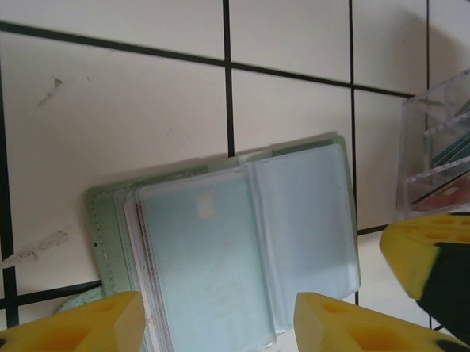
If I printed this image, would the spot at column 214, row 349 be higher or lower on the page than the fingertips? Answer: lower
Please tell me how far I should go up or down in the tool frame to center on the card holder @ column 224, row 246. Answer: 2.1 centimetres down
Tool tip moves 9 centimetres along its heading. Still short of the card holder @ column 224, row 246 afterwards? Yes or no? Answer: no
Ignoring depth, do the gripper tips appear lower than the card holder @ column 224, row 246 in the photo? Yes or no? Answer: yes
